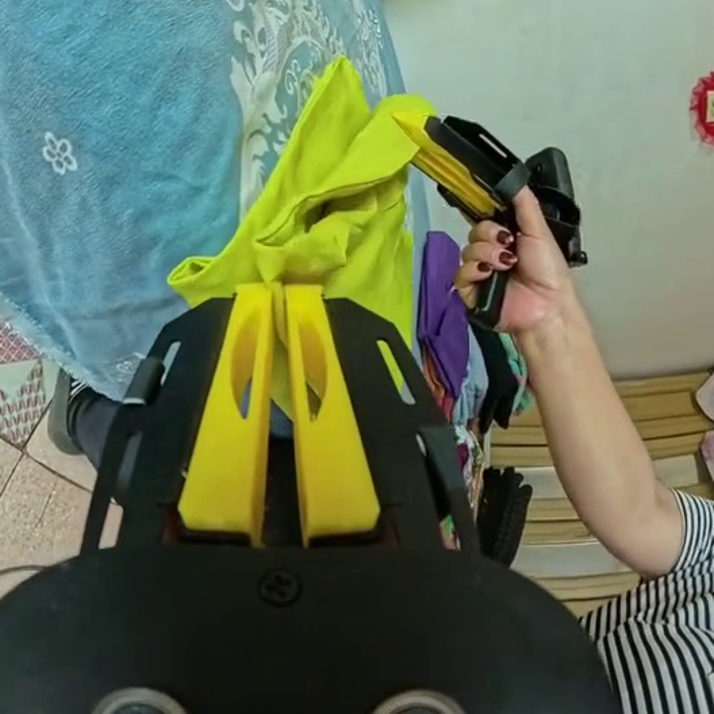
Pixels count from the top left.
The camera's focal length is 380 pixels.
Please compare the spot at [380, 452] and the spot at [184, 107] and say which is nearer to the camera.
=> spot at [380, 452]
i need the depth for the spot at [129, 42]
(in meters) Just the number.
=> 0.12
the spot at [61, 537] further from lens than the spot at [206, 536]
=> Yes
